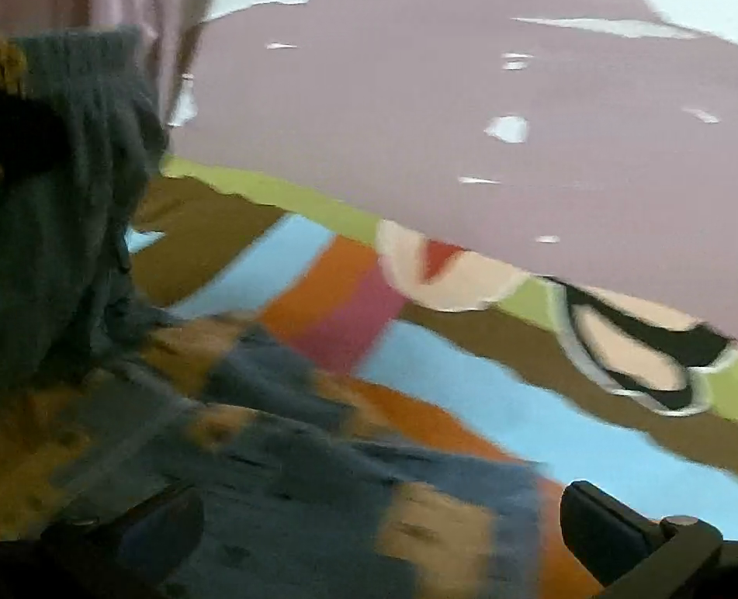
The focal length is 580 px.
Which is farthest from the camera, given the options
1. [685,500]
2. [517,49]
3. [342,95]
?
[342,95]

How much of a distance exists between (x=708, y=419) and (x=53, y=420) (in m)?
0.368

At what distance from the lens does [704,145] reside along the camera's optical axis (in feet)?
1.276

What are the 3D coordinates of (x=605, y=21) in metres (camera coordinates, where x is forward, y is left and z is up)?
(0.386, -0.180, 0.219)

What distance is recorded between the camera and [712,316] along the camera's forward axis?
1.419 ft

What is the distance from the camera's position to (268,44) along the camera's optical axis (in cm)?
49.9

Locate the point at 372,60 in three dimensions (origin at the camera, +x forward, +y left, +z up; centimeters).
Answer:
(47.1, -0.2, 20.6)

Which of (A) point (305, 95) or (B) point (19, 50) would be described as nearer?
(B) point (19, 50)

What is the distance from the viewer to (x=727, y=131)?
377 millimetres

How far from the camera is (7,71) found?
12.1 centimetres

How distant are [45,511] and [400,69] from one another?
418mm

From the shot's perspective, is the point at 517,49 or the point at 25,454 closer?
the point at 25,454

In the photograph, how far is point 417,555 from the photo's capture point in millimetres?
181

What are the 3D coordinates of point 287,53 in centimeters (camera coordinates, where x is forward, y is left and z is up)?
(49.7, 7.5, 22.7)

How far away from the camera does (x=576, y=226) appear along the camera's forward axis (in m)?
0.456

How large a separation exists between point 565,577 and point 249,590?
0.123 metres

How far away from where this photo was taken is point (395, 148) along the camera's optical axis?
493 millimetres

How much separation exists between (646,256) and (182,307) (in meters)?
0.360

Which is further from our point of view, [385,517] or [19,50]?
[385,517]

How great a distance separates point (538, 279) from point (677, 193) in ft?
0.464

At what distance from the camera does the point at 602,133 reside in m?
0.421

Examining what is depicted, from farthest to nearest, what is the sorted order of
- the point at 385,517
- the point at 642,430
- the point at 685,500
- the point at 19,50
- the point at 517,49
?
the point at 517,49 > the point at 642,430 > the point at 685,500 > the point at 385,517 > the point at 19,50

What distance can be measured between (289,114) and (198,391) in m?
0.330
